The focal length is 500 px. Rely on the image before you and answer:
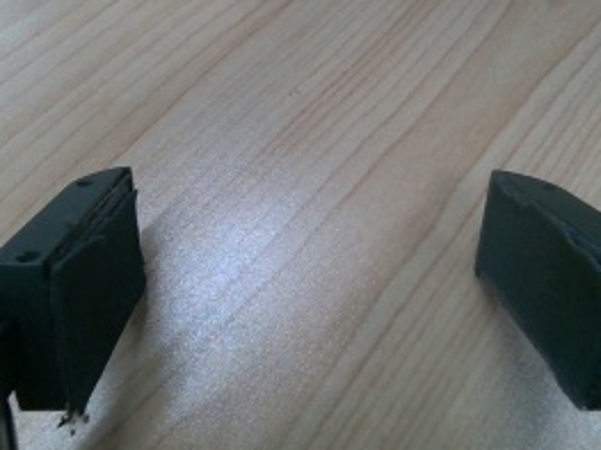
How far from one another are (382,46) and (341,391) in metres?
0.089

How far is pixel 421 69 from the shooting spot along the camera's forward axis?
0.130 metres

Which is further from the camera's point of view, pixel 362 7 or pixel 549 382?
pixel 362 7

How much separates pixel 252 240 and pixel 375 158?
0.036 metres

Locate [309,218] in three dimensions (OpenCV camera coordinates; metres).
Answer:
(0.002, -0.002, 0.111)

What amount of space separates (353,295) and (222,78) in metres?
0.064

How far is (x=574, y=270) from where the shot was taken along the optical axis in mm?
68

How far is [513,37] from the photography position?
0.137m

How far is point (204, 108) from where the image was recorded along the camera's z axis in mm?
121

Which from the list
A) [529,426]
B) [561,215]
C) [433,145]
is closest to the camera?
[561,215]

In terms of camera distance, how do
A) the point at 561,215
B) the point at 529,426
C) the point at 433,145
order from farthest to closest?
the point at 433,145 → the point at 529,426 → the point at 561,215

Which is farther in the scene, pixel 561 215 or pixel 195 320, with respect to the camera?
pixel 195 320

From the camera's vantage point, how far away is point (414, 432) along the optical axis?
94 mm

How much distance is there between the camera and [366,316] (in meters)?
0.103

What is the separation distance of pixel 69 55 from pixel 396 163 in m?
0.088

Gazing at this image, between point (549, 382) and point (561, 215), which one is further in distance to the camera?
point (549, 382)

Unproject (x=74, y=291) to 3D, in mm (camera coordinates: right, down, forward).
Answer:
(-31, 9, 67)

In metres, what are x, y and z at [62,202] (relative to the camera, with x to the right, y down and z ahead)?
(-0.037, -0.004, 0.076)

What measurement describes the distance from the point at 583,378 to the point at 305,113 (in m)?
0.081

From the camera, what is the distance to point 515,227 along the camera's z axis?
8.3 cm

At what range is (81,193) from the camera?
8.0 cm

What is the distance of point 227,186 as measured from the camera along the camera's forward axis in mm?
113

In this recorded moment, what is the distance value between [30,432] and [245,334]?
0.141ft
